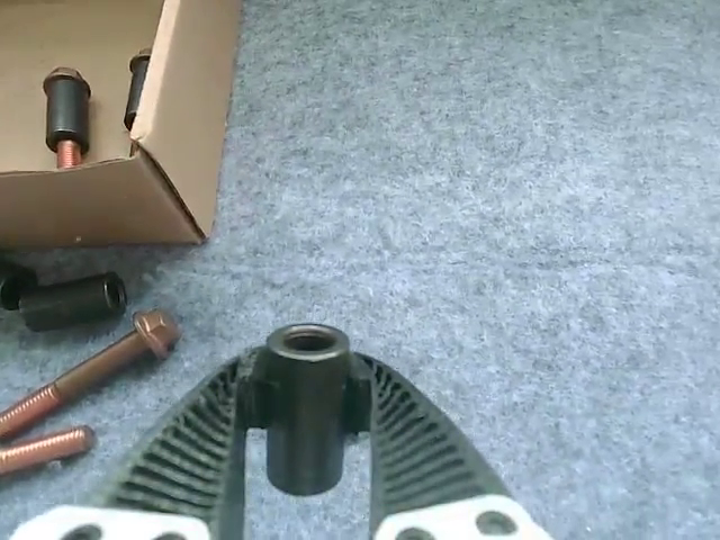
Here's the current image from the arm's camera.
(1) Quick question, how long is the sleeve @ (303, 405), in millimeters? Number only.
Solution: 37
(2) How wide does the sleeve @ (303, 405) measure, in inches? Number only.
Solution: 0.9
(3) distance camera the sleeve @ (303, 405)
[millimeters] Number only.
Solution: 109
